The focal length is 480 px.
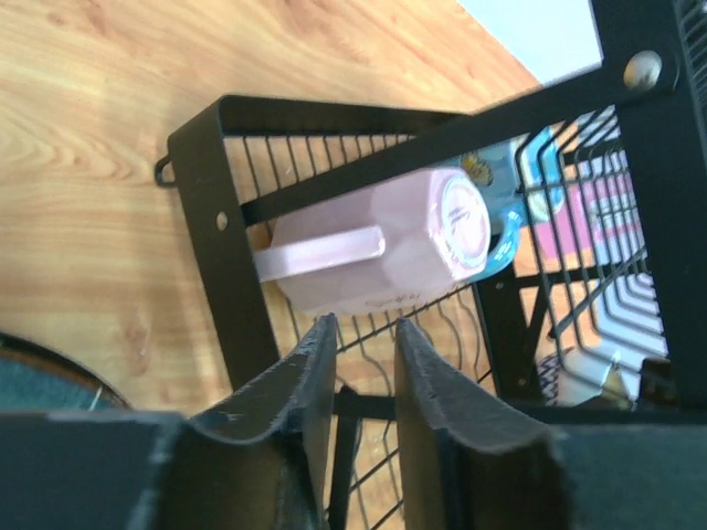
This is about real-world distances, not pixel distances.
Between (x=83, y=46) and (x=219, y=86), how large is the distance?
81mm

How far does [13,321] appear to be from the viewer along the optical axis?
21.7cm

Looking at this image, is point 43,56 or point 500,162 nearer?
point 43,56

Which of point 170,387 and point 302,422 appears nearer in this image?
point 302,422

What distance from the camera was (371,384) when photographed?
1.246ft

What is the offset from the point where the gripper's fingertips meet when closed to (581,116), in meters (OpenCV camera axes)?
(0.058, -0.059, -0.022)

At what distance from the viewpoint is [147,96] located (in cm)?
27.8

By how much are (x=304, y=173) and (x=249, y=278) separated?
0.145m

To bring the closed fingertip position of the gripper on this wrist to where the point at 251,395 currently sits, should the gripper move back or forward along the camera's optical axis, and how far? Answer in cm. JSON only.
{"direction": "back", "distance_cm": 6.4}

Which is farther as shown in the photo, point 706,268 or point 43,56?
point 43,56

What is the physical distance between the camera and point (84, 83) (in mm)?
254

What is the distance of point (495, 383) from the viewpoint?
480mm

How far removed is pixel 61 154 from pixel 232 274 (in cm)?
10.4

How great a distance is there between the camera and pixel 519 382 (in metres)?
0.455

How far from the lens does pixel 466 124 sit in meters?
0.148

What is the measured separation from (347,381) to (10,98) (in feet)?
0.865

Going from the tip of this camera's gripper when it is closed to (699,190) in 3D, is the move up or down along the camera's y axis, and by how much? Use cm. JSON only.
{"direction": "up", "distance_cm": 3.8}

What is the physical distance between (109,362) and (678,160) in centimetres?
25.2

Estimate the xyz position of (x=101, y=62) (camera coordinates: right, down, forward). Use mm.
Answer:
(-137, -110, 262)

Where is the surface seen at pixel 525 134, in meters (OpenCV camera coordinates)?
(0.050, -0.038, 0.137)

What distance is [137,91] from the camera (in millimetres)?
274

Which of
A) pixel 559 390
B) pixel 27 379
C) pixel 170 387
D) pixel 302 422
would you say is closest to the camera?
pixel 302 422

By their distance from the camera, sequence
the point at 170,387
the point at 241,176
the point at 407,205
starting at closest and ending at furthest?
1. the point at 407,205
2. the point at 170,387
3. the point at 241,176

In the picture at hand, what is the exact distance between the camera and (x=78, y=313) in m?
0.236

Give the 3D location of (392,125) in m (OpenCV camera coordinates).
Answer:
(0.031, -0.108, 0.371)

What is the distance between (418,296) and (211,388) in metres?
0.132

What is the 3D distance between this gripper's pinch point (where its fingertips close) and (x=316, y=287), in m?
0.130
